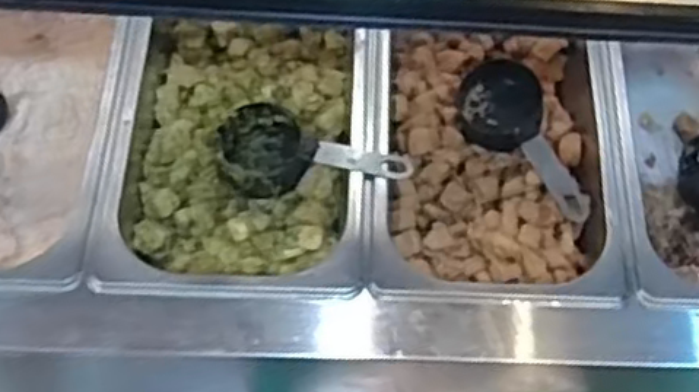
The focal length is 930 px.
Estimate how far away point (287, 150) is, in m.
0.636
